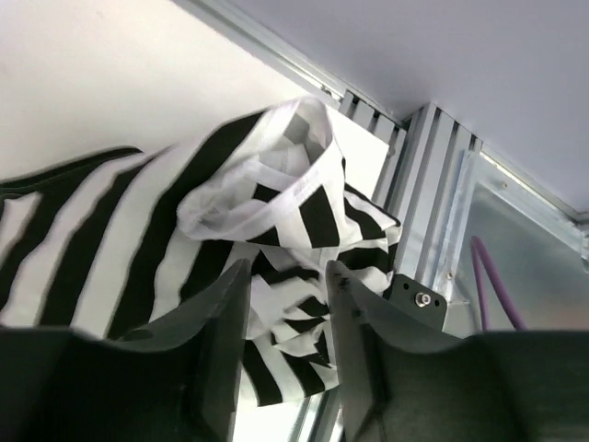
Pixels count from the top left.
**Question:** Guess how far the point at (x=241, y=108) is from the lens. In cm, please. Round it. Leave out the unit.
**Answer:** 32

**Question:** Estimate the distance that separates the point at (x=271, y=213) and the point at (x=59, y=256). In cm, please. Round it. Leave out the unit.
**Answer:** 12

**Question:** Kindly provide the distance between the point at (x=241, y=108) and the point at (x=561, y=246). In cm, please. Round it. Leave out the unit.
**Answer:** 44

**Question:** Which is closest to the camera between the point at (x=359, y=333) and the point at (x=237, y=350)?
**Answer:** point at (x=359, y=333)

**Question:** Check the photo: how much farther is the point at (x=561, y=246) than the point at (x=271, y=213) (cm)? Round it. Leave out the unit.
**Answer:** 24

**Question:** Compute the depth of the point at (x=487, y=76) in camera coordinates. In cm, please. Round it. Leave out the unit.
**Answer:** 36

